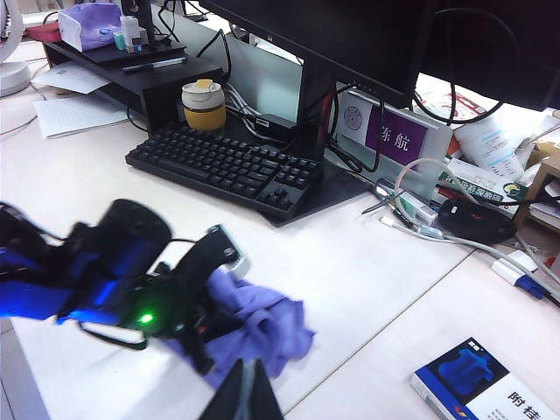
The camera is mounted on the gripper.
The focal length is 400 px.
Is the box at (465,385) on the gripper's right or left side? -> right
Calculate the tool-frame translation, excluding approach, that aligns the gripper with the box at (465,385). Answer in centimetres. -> right by 19.9 / down by 30.5
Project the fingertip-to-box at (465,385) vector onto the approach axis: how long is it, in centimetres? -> 20.9
